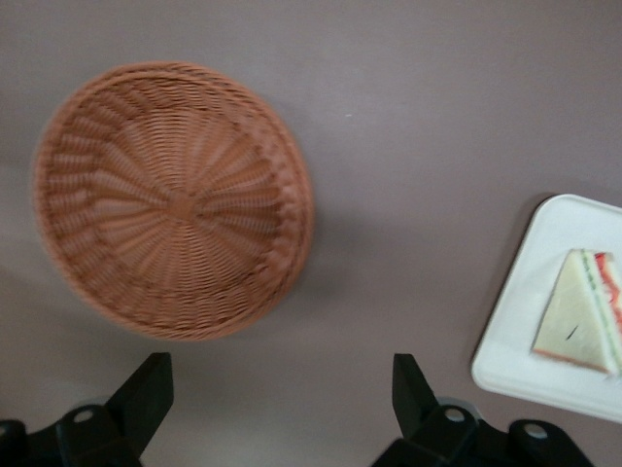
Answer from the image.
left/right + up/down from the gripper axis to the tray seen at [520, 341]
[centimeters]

Go 27.9 centimeters right and 13.1 centimeters down.

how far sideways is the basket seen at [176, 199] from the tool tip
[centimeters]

Close to 14.2 centimeters left.

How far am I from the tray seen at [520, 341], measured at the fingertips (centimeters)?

42.8 centimeters away.

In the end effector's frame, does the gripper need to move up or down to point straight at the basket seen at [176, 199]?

Shift up.

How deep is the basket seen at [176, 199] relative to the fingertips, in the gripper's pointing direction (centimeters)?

Roughly 27.7 centimeters ahead of the tips.

